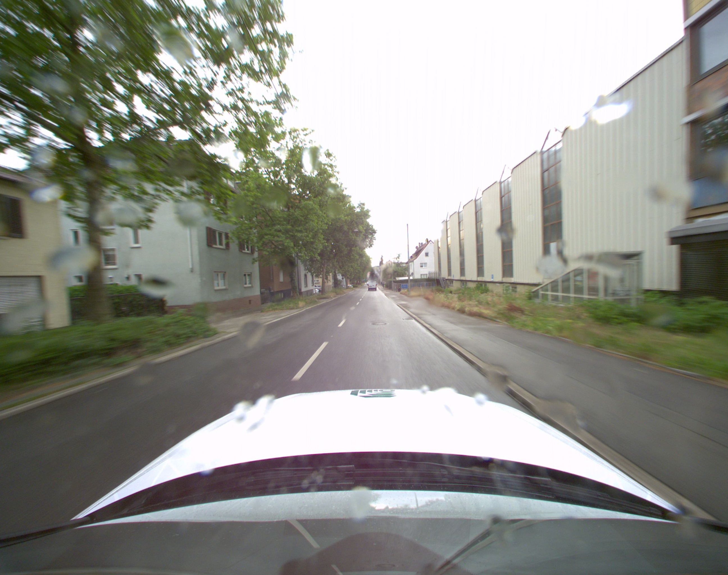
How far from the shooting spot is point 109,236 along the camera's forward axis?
18215 mm

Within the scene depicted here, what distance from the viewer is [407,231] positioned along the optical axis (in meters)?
31.2

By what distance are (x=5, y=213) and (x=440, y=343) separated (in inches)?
570

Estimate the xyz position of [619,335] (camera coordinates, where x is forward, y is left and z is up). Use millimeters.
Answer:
(6182, -5688, -1122)

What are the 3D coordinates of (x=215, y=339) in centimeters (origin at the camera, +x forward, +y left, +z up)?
(801, 452, -156)

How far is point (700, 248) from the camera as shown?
30.0ft

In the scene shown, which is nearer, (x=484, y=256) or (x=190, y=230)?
(x=190, y=230)

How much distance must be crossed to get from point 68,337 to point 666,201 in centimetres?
1838

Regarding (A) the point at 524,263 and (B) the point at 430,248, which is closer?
(A) the point at 524,263

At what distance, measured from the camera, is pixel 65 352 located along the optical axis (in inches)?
178

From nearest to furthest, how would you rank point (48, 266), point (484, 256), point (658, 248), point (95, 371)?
point (95, 371) < point (48, 266) < point (658, 248) < point (484, 256)

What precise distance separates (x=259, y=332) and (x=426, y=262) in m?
63.8

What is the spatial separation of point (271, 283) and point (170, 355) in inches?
1043

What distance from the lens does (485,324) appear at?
904 centimetres

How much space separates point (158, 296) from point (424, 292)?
21.8 meters

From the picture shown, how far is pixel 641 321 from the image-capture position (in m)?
7.70

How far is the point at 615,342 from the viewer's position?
18.0ft

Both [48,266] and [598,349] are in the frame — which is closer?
[598,349]

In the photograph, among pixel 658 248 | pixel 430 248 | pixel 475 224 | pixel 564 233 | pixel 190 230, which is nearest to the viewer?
pixel 658 248

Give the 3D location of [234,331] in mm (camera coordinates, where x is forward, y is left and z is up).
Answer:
(9264, 4594, -1542)

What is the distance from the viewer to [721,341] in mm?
5051

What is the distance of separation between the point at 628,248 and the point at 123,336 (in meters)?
18.2

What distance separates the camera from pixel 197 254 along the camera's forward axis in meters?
18.3
